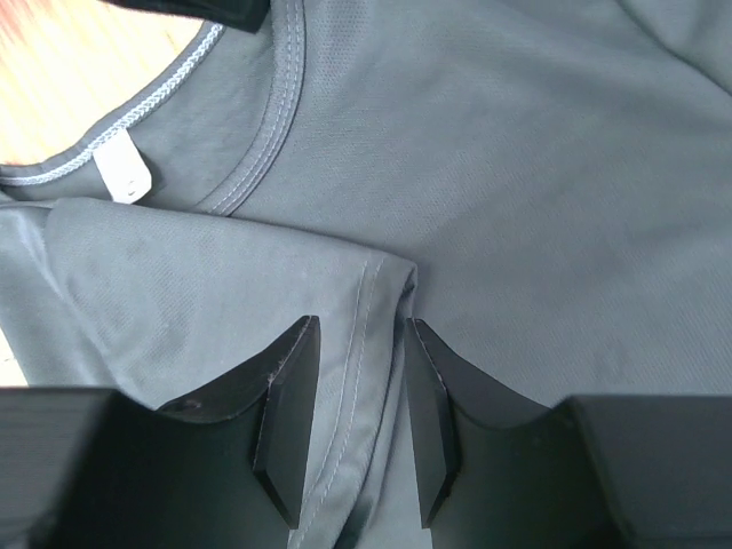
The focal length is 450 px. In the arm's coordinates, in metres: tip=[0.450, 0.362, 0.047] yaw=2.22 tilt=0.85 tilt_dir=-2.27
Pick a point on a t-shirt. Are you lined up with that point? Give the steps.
T-shirt: pixel (519, 154)
Going straight down, the gripper lands at: (376, 317)
Error right in the image: about 0.051 m
Error up in the image: about 0.059 m
Image right, in the arm's axes = (cos(yaw), sin(yaw)) = (cos(2.22), sin(2.22)) = (-0.605, 0.797)
Image up, in the arm's axes = (-sin(yaw), cos(yaw)) = (-0.797, -0.605)
Move = error right * image right + error up * image up = 0.051 * (-0.605, 0.797) + 0.059 * (-0.797, -0.605) = (-0.078, 0.005) m
Target = tip + move = (0.450, 0.362) + (-0.078, 0.005) = (0.372, 0.367) m
Distance to move = sqrt((-0.078)^2 + 0.005^2) = 0.078 m
Lined up (within 0.02 m)? 0.078 >= 0.02, so no
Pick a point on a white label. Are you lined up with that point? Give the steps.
White label: pixel (120, 165)
Going straight down, the gripper lands at: (376, 317)
Error right in the image: about -0.117 m
Error up in the image: about 0.064 m
Image right, in the arm's axes = (cos(yaw), sin(yaw)) = (cos(2.22), sin(2.22)) = (-0.605, 0.797)
Image up, in the arm's axes = (-sin(yaw), cos(yaw)) = (-0.797, -0.605)
Move = error right * image right + error up * image up = -0.117 * (-0.605, 0.797) + 0.064 * (-0.797, -0.605) = (0.020, -0.132) m
Target = tip + move = (0.450, 0.362) + (0.020, -0.132) = (0.470, 0.230) m
Distance to move = sqrt(0.020^2 + (-0.132)^2) = 0.134 m
Lined up (within 0.02 m)? 0.134 >= 0.02, so no
